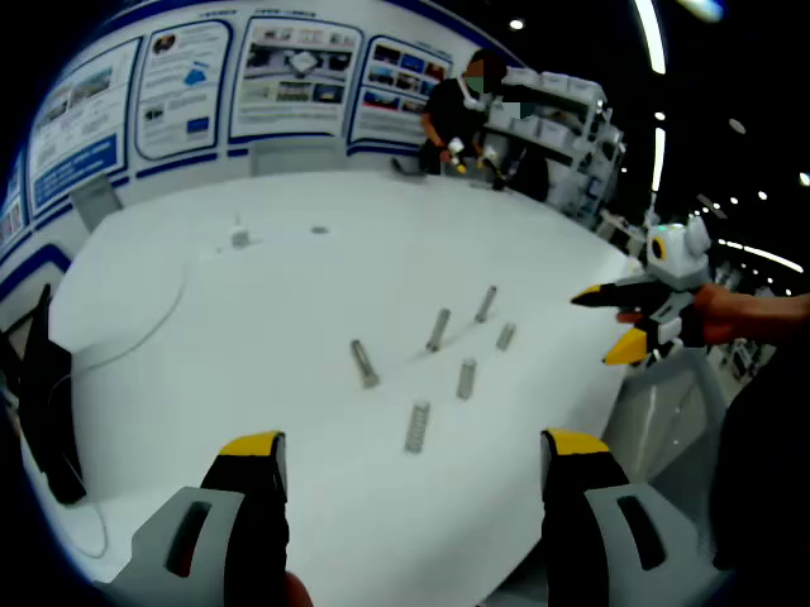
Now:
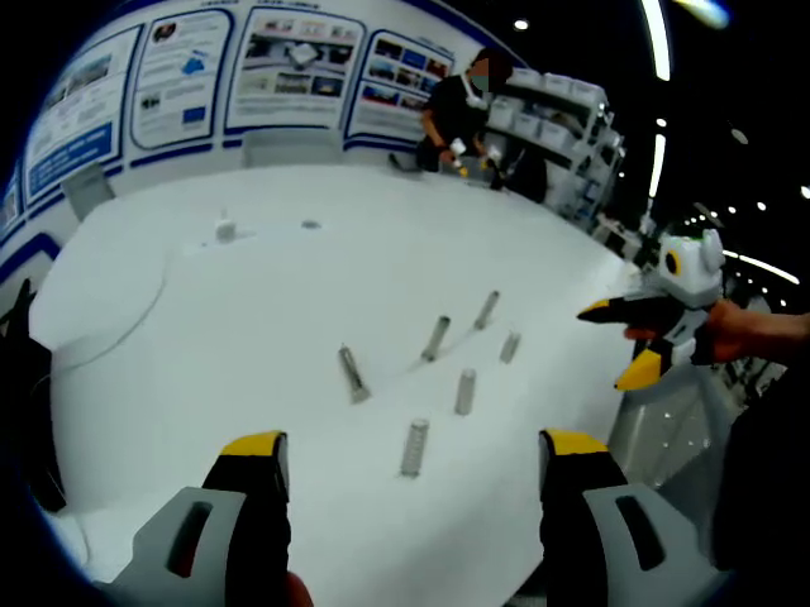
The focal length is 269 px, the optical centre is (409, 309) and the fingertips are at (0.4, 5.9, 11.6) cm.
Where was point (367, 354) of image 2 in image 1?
[376, 345]
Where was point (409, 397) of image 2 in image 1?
[414, 383]
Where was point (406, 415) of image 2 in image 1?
[411, 399]
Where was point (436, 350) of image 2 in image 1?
[439, 341]
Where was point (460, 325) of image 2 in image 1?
[460, 318]
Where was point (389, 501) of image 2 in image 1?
[393, 477]
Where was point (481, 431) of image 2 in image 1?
[482, 413]
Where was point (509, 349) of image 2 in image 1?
[505, 338]
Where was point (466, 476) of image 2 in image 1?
[466, 452]
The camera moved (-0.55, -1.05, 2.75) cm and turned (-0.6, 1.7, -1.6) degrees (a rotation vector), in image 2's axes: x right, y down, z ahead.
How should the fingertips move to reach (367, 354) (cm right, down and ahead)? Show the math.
In image 1: (376, 345)
Lens distortion: small
With the camera's turn undone = (376, 345) rotated by (0.6, -1.7, 1.6) degrees = (367, 341)
Parallax in y = 341 - 354 = -13 px
Pixels from centre = 341 - 309 = 32 px
Depth = (focal length * move down - pixels from centre * move ahead) / parallax = (269 * (-1.05) - 32 * 2.75) / (-13) = (-282.45 - 88) / (-13) = -370.45 / (-13) = 28.5 cm
Right of the camera = (x - centre x) * depth / focal length = (367 - 409) * 28.5 / 269 = -4.4 cm
Down from the camera = (y - centre y) * depth / focal length = (354 - 309) * 28.5 / 269 = 4.8 cm
From the fingertips = (right, down, depth) - fingertips = (-4.4, 4.8, 28.5) - (0.4, 5.9, 11.6) = (-4.8, -1.1, 16.9) cm
Between the fingers? no
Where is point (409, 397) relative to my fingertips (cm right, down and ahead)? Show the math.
In image 1: (414, 383)
Lens distortion: too large to triangulate
Depth by eye ≈ 25.2 cm
Right of the camera ≈ 0.0 cm
Down from the camera ≈ 8.6 cm
From the fingertips = (right, down, depth) - fingertips = (0.0, 8.6, 25.2) - (0.4, 5.9, 11.6) = (-0.4, 2.7, 13.6) cm
Between the fingers? no
